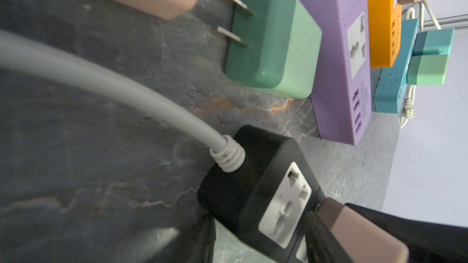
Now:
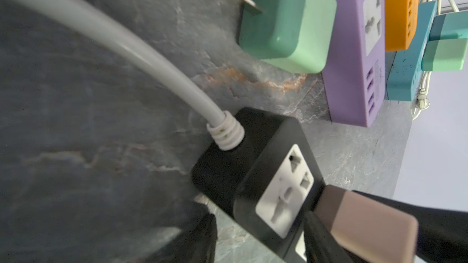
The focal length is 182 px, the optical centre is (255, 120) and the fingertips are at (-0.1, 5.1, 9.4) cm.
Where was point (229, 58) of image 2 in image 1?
[215, 87]
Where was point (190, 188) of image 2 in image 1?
[175, 220]
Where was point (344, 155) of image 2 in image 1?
[334, 170]
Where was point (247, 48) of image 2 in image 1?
[234, 78]
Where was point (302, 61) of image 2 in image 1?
[289, 90]
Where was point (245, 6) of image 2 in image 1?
[231, 40]
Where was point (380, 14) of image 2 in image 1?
[365, 38]
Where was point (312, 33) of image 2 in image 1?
[297, 65]
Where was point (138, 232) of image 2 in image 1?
out of view
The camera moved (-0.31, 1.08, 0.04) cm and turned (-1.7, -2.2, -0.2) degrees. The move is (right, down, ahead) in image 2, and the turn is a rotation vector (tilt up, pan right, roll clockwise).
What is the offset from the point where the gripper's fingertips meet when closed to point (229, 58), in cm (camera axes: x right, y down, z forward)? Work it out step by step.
Match in image 1: (215, 87)
Lens distortion: small
Corrected for the turn = (215, 87) rotated by (1.7, 2.2, 0.2) degrees = (222, 82)
Shift in y = 82 − 58 = 24 px
Pixels from centre = 82 − 120 = -38 px
Depth = (focal length × move down − pixels from centre × move ahead) / shift = (182 × 1.08 − (-38) × 0.04) / 24 = (196.56 − (-1.52)) / 24 = 198.08 / 24 = 8.3 cm
Right of the camera ≈ -1.2 cm
Down from the camera ≈ -2.6 cm
From the fingertips = (right, down, depth) − fingertips = (-1.2, -2.6, 8.3) − (-0.1, 5.1, 9.4) = (-1.1, -7.7, -1.1) cm
Between the fingers? no
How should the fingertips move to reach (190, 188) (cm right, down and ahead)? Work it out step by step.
Match in image 1: (175, 220)
Lens distortion: small, but non-square pixels can throw off triangulation
Depth ≈ 8.7 cm
Right of the camera ≈ -3.1 cm
Down from the camera ≈ 3.1 cm
From the fingertips = (right, down, depth) − fingertips = (-3.1, 3.1, 8.7) − (-0.1, 5.1, 9.4) = (-3.0, -2.0, -0.7) cm
Between the fingers? no
